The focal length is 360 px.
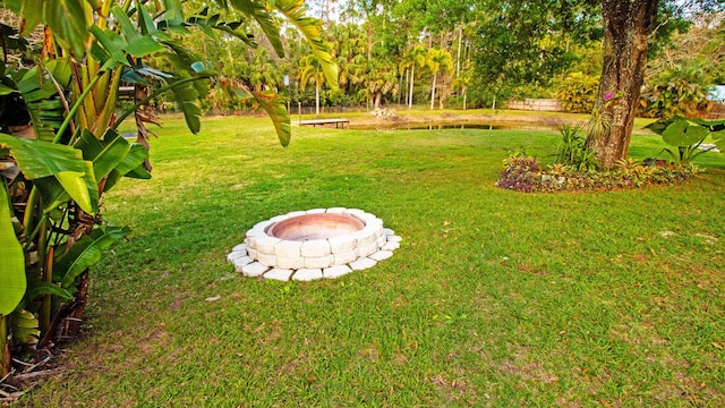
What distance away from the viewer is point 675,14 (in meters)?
6.94

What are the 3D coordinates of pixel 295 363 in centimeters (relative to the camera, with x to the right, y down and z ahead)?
(-46, 109, 249)

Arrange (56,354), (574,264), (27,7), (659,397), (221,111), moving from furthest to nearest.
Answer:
(221,111) → (574,264) → (56,354) → (659,397) → (27,7)

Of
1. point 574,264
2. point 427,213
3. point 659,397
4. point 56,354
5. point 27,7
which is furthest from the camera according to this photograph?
point 427,213

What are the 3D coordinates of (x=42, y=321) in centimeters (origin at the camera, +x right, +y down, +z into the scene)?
(-216, 79, 246)

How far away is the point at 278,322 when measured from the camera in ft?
9.64

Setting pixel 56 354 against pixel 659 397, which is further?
pixel 56 354

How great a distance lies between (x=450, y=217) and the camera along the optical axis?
527cm

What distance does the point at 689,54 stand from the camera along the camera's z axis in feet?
30.1

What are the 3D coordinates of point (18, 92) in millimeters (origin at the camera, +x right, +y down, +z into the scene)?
(-1993, -647, 2113)

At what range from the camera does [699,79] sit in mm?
16672

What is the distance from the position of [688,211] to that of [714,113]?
69.8 ft

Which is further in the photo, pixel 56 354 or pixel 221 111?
pixel 221 111

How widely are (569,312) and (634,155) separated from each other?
28.9 ft

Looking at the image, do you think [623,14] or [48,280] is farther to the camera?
[623,14]

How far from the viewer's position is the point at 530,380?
2.30 metres

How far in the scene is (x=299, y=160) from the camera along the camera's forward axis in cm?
1006

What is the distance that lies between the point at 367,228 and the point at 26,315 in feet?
9.55

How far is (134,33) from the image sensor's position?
1988 millimetres

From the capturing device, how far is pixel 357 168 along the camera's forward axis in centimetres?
887

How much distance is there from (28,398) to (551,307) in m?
3.68

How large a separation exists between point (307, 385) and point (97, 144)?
1914mm

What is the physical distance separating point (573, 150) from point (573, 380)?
538cm
